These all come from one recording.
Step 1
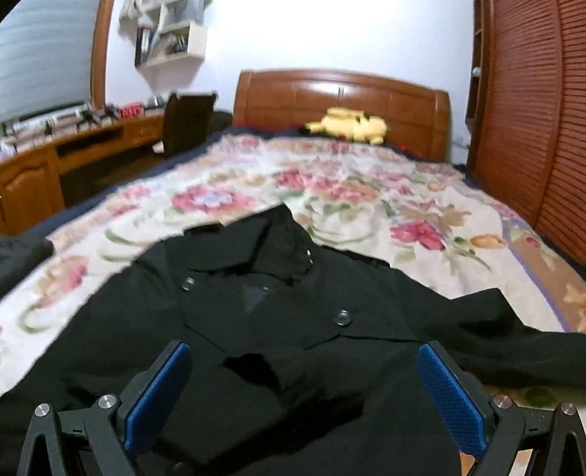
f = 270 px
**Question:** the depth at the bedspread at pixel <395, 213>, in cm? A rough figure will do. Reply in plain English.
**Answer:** The z-distance from the camera to the bedspread at pixel <395, 213> is 66cm.

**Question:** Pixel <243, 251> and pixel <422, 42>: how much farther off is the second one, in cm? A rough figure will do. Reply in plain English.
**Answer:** Pixel <422, 42> sits deeper in the scene than pixel <243, 251>, by 94cm.

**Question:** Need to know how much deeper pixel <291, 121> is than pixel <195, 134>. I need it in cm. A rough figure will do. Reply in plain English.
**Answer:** The depth of pixel <291, 121> minus the depth of pixel <195, 134> comes out to 30cm.

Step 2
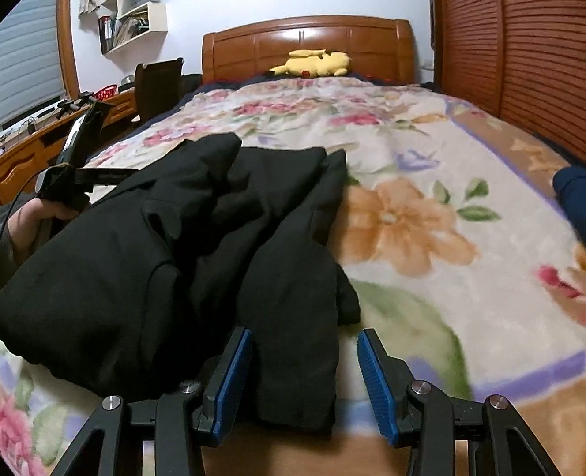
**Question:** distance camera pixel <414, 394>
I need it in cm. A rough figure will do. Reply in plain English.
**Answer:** The distance between the lens and pixel <414, 394> is 7cm.

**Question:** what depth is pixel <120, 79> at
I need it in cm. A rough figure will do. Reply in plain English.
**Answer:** Measured from the camera, pixel <120, 79> is 174cm away.

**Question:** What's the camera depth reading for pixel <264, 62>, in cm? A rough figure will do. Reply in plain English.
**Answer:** From the viewpoint of this photo, pixel <264, 62> is 150cm away.

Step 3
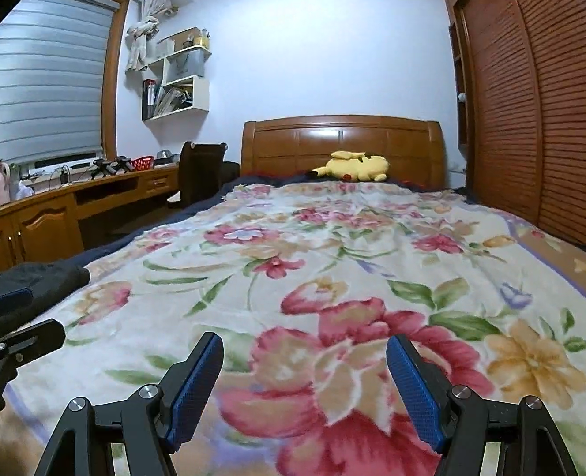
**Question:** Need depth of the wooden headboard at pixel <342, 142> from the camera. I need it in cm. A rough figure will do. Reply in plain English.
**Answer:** From the viewpoint of this photo, the wooden headboard at pixel <342, 142> is 174cm away.

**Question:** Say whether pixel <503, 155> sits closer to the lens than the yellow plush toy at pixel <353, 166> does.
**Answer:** Yes

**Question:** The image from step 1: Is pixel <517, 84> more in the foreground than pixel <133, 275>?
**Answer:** No

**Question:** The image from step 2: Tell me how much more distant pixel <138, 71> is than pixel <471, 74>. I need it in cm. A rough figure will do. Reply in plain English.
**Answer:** Along the depth axis, pixel <138, 71> lies beyond pixel <471, 74> by 32cm.

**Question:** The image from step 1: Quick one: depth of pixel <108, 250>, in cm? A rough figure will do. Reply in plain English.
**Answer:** Pixel <108, 250> is at a depth of 48cm.

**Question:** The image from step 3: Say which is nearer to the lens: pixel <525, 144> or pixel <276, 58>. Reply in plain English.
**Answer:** Of pixel <525, 144> and pixel <276, 58>, the lower depth value goes to pixel <525, 144>.

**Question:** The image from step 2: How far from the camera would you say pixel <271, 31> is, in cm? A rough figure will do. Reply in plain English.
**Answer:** Seen from the camera, pixel <271, 31> lies at a depth of 142cm.

